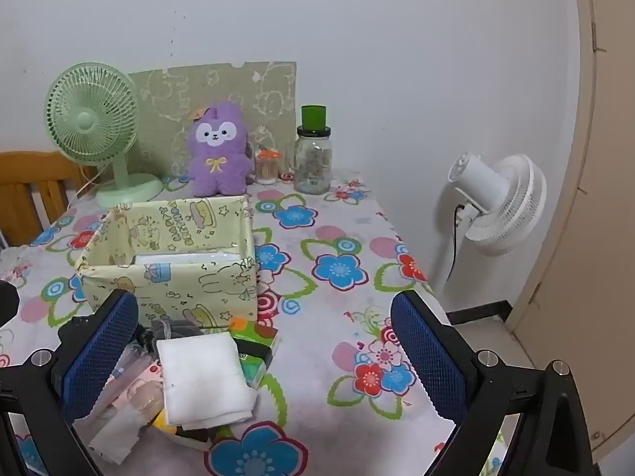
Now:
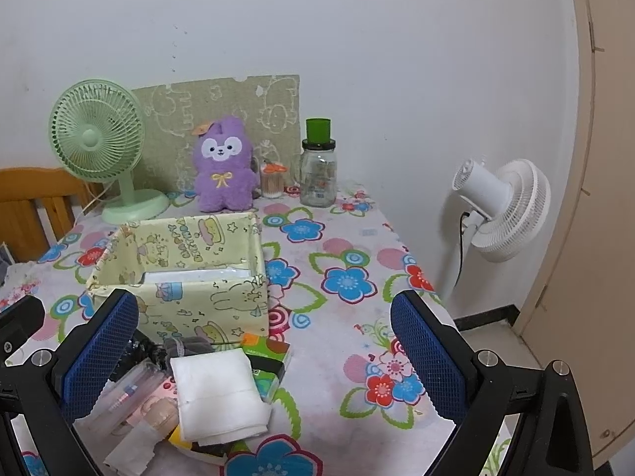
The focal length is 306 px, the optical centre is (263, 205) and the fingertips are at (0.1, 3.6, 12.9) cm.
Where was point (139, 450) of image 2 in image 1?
[124, 434]
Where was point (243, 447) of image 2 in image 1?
[228, 433]
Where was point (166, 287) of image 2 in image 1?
[154, 268]
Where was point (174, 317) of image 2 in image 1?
[163, 299]
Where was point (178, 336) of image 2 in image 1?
[166, 318]
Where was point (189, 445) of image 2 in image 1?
[174, 429]
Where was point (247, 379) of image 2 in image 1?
[234, 364]
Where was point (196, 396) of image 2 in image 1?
[183, 380]
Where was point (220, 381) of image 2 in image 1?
[207, 366]
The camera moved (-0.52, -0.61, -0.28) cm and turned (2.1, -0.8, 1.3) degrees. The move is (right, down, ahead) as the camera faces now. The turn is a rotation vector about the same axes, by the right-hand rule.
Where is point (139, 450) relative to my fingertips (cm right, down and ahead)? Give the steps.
In image 1: (124, 434)
Lens distortion: too large to triangulate
Depth ≈ 18.5 cm
Right of the camera ≈ -10.9 cm
Down from the camera ≈ 21.4 cm
From the fingertips = (right, down, depth) - fingertips = (-10.9, 21.4, 18.5) - (0.1, 3.6, 12.9) = (-11.0, 17.8, 5.6) cm
Between the fingers? no
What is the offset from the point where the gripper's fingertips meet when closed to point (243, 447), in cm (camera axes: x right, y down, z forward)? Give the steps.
In image 1: (228, 433)
Lens distortion: too large to triangulate
Depth ≈ 20.9 cm
Right of the camera ≈ -1.8 cm
Down from the camera ≈ 21.6 cm
From the fingertips = (right, down, depth) - fingertips = (-1.8, 21.6, 20.9) - (0.1, 3.6, 12.9) = (-1.9, 18.0, 8.0) cm
Between the fingers? no
